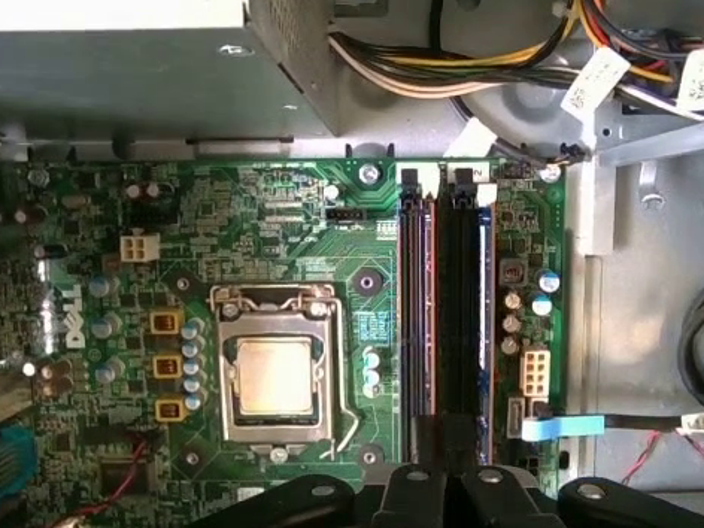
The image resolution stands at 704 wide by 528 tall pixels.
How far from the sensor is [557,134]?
239mm

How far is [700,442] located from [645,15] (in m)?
0.164

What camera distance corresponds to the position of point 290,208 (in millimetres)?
240

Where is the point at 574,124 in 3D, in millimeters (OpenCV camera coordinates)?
(92, -58, 238)

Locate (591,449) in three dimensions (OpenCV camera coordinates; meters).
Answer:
(0.109, 0.085, 0.258)

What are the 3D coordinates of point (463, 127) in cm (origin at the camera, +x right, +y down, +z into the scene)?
(4.6, -5.6, 24.1)

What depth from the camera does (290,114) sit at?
184mm

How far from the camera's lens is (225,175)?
0.241 m

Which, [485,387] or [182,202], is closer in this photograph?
[485,387]

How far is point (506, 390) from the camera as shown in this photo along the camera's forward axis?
0.236 metres

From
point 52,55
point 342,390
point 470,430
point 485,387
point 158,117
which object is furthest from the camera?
point 342,390

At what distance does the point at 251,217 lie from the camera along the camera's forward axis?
24.2 cm

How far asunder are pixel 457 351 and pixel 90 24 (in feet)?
0.548

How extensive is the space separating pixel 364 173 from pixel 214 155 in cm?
6.2

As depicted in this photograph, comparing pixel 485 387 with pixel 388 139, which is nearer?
pixel 485 387

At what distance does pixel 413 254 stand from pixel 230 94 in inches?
4.15

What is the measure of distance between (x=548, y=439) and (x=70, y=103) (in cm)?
21.3

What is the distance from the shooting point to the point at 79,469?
10.17 inches

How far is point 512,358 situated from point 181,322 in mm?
135

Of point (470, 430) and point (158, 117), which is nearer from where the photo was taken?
point (470, 430)

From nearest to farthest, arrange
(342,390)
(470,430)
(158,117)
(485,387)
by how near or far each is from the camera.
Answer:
1. (470,430)
2. (158,117)
3. (485,387)
4. (342,390)

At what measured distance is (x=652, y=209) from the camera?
0.246 m

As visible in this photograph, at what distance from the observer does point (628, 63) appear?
0.199 meters
